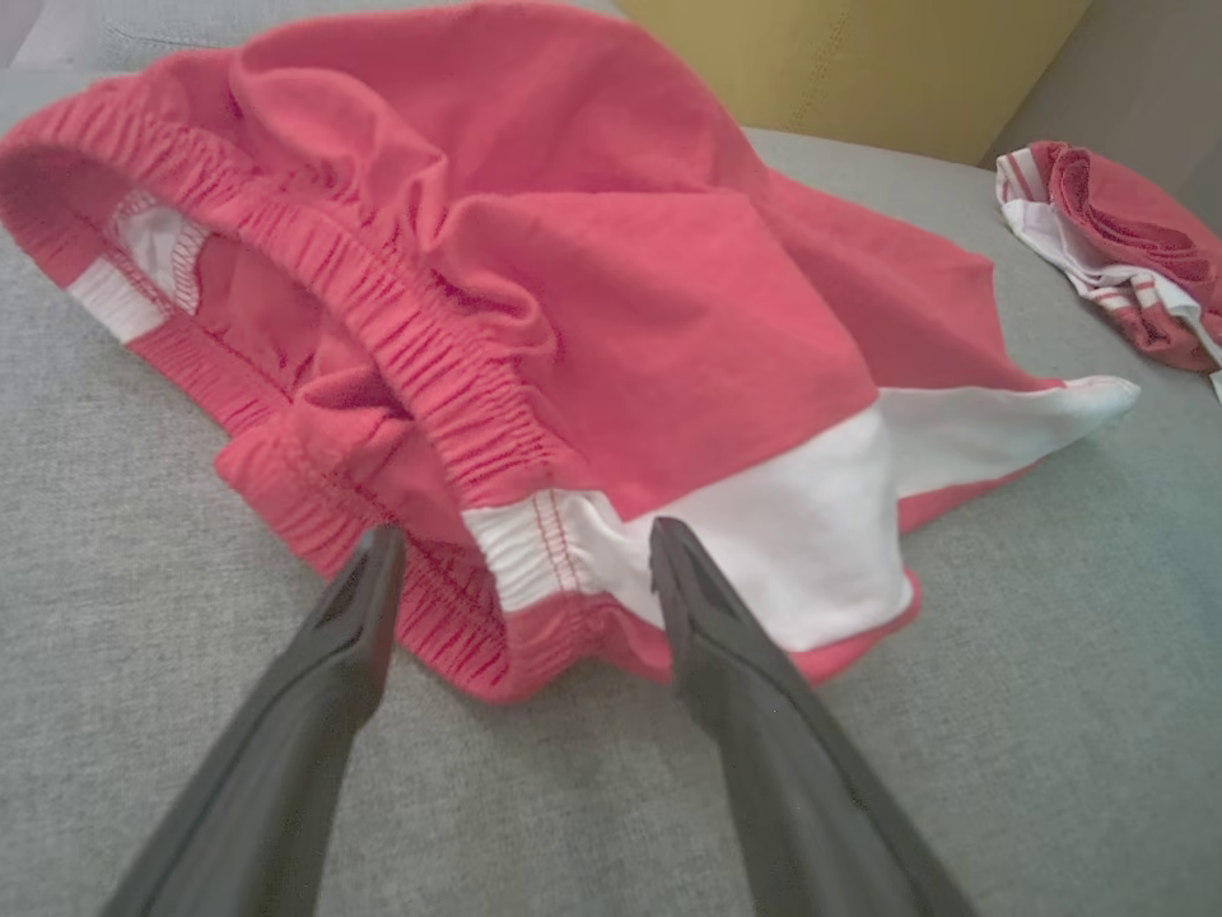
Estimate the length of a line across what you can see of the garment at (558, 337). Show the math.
True span ≈ 18.8 cm
Endpoints: (221, 51), (898, 626)
Apparent span = √((898 − 221)² + (626 − 51)²) = 888 px
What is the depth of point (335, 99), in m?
0.13
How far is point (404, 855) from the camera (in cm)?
11.5
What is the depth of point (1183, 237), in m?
0.30
